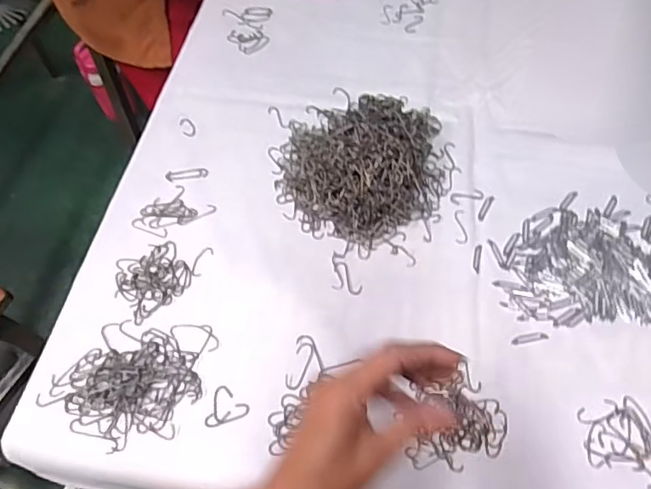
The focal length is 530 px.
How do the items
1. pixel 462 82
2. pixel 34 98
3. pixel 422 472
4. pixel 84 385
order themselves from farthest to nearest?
1. pixel 34 98
2. pixel 462 82
3. pixel 84 385
4. pixel 422 472

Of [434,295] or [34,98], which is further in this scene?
[34,98]

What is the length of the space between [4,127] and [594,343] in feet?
5.446

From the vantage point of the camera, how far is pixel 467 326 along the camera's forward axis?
1.566 ft

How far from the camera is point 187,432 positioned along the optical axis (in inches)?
17.34

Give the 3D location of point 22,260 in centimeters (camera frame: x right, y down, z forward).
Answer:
(-88.2, 4.7, 155.3)

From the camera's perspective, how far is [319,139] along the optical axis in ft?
1.858

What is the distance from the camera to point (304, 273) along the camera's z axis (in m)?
0.515

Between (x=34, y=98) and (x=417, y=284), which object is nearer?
(x=417, y=284)

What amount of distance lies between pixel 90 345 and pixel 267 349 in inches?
6.38

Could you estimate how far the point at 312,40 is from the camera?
687 mm

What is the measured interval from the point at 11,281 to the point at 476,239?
1.446 meters

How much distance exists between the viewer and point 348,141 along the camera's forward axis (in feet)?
1.742

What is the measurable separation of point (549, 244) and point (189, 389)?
14.38 inches

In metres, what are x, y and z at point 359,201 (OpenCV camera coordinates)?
(0.034, -0.042, 0.515)

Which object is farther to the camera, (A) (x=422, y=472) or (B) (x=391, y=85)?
(B) (x=391, y=85)

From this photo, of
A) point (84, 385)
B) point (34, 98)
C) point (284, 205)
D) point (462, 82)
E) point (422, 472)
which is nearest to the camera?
point (422, 472)

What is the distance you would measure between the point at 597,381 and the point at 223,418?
322mm

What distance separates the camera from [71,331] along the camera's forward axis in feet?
1.608

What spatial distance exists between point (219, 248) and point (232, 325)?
0.086 m

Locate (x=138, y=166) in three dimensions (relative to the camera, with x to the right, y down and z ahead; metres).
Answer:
(-0.208, -0.087, 0.592)

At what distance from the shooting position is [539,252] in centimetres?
51.0

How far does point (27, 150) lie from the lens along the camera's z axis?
1.606 metres
